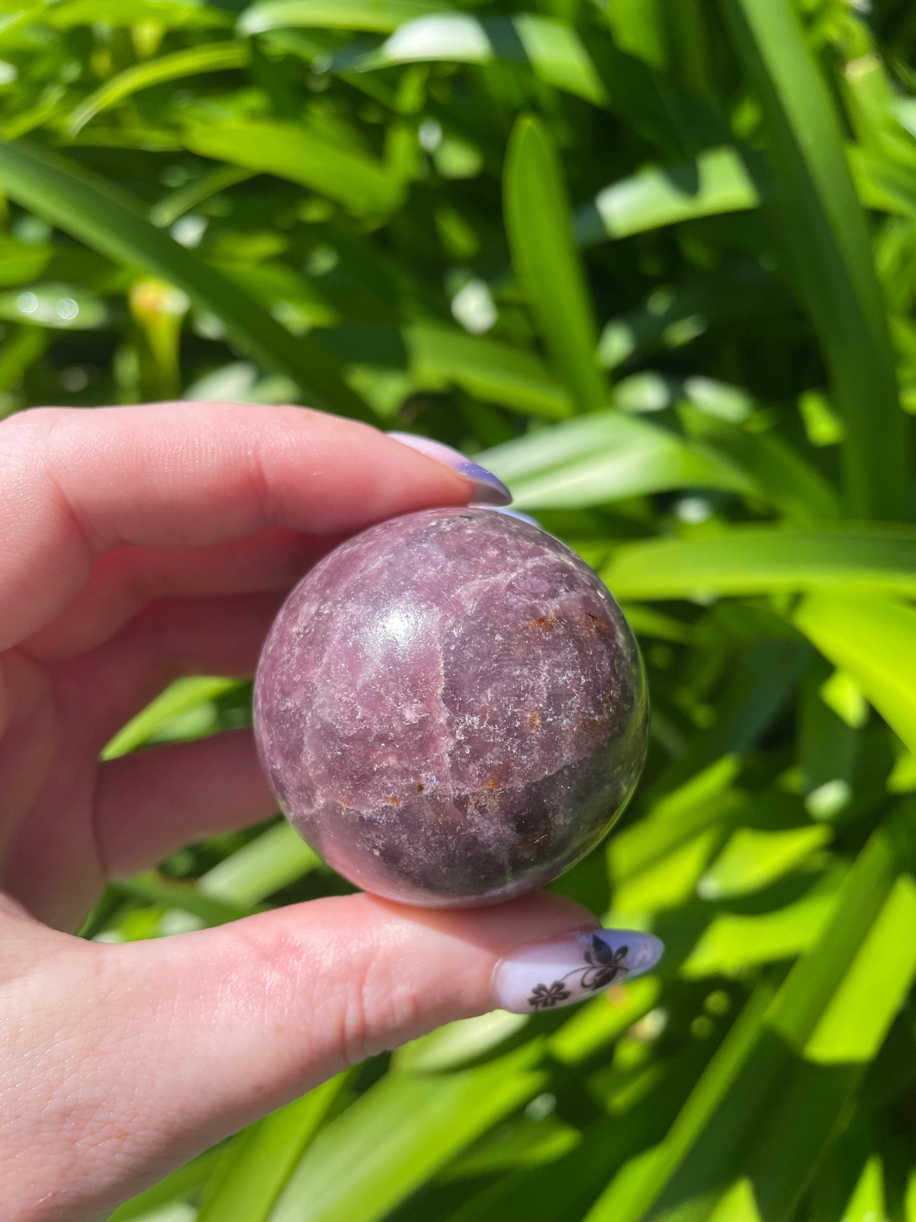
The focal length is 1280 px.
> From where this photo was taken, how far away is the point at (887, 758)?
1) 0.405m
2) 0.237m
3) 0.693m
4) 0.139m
2
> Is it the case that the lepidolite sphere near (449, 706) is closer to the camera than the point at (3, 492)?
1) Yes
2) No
1
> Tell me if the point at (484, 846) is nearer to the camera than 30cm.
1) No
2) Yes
2
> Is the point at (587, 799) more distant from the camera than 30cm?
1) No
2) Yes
1
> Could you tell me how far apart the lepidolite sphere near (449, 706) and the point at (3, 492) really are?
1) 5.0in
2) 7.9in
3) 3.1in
3
